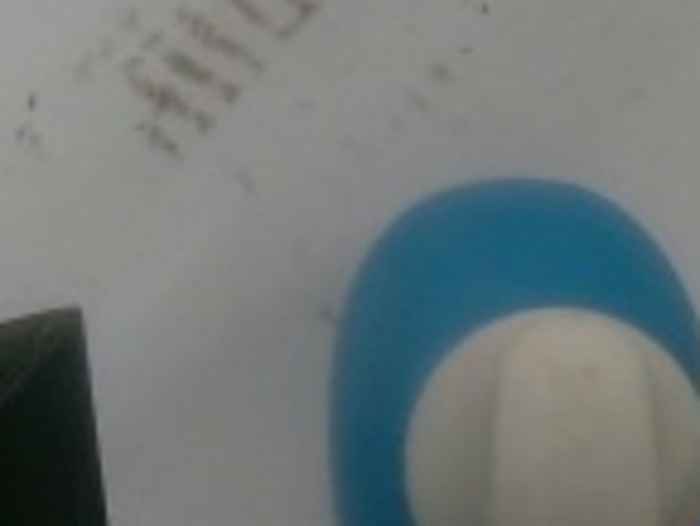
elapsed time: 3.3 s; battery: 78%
Query: Camera distance of pixel (147, 422), in centimeters?
Result: approx. 30.0 cm
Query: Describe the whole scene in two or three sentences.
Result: A rounded blue object with a pale, off-white centre sits at the lower right, on or above a whitish surface. The surface has brownish smudges and specks, mostly towards the upper left. A dark, straight-edged shape comes into view at the lower left, and the image is blurry.
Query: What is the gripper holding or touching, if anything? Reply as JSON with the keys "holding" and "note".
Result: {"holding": null, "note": "No grasp or contact can be made out in this view."}
Query: Could you work out the distance between pixel (113, 214) and the point at (562, 456), in centimeters?
Result: approx. 22.4 cm
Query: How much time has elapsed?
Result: 3.3 s
Query: What's the depth of the point at (562, 456) in this frame, in centimeters?
Result: approx. 10.0 cm
Query: Looking at this photo, what's the depth of pixel (181, 36), in centimeters?
Result: approx. 30.7 cm
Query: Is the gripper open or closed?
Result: It can't be told from this photo, because the gripper's jaws can't be clearly made out.
